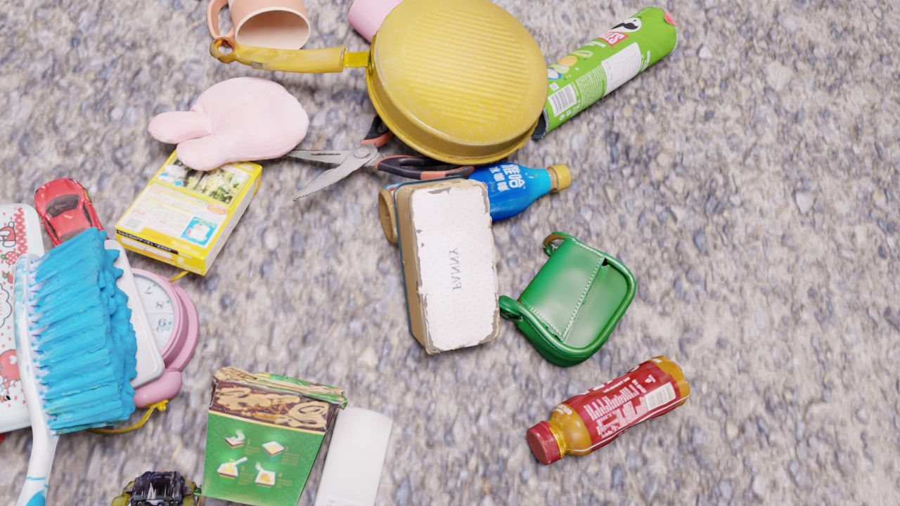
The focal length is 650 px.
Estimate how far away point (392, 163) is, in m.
0.691
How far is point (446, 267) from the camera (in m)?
0.618
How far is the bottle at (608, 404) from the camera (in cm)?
67.1
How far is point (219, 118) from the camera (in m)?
0.649
